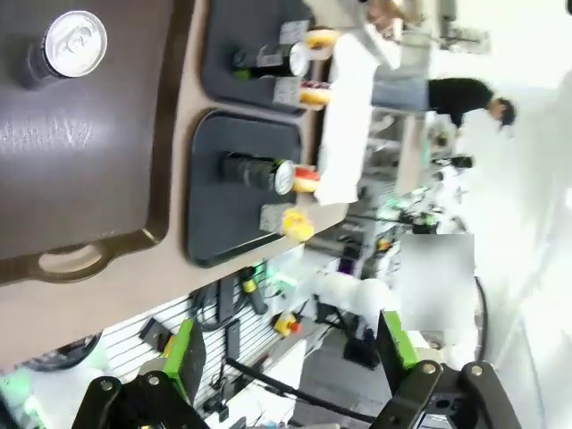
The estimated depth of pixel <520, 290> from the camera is 368.4cm.
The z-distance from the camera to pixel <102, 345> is 52.4cm.
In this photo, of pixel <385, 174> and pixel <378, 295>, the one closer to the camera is pixel <378, 295>.
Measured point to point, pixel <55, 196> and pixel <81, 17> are 20.1cm apart.
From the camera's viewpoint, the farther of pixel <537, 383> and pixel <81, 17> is pixel <537, 383>.
